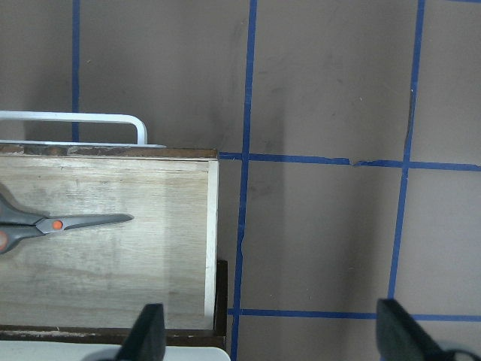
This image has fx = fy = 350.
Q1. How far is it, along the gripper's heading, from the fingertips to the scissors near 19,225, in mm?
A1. About 222 mm.

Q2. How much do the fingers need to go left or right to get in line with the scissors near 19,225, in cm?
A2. 26.1 cm to the left.

